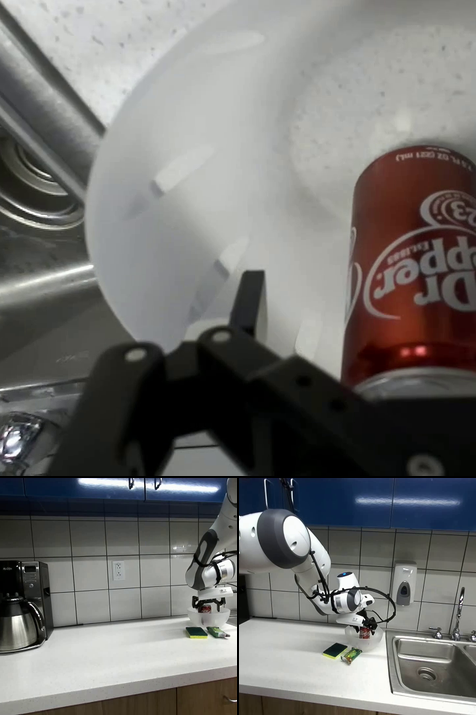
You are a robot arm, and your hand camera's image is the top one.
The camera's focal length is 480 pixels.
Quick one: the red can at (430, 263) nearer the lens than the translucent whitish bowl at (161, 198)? Yes.
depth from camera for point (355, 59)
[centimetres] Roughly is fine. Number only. 18
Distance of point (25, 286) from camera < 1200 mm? Yes.
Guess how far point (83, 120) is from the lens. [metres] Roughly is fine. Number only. 0.23
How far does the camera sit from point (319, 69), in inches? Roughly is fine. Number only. 7
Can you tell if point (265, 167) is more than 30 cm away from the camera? No.
